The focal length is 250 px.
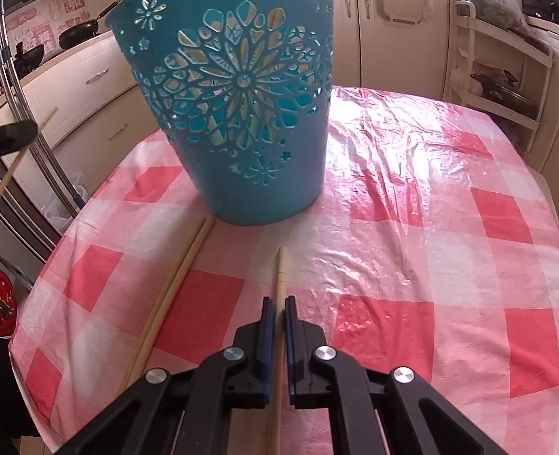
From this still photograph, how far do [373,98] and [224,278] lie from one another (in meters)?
0.31

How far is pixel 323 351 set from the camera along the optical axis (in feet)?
0.25

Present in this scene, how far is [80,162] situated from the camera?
84.6cm

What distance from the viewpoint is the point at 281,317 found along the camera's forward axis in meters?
0.12

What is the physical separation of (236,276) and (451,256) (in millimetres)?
138

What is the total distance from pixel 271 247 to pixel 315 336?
0.250 feet

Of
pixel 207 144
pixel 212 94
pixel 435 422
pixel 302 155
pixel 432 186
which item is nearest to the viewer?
pixel 435 422

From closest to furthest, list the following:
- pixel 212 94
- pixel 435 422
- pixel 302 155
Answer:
pixel 435 422
pixel 212 94
pixel 302 155

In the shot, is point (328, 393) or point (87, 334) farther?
point (87, 334)

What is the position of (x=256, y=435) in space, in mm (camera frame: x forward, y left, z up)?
(84, 11, -95)

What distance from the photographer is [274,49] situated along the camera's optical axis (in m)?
0.09

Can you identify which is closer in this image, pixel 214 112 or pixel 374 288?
pixel 214 112

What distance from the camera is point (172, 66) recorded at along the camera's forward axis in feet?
0.28

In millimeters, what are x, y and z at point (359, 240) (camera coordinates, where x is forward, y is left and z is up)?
(152, -50, -8)

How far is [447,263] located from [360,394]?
0.370ft

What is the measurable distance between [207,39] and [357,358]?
156mm

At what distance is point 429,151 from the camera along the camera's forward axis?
20.6 centimetres

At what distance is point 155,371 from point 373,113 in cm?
31.7

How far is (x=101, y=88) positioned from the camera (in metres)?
0.81

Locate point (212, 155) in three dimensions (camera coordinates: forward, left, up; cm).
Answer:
(12.7, 3.6, 3.9)

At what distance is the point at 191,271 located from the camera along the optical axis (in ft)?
0.51

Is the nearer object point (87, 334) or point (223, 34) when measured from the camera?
point (223, 34)

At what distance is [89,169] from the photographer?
91.2 cm
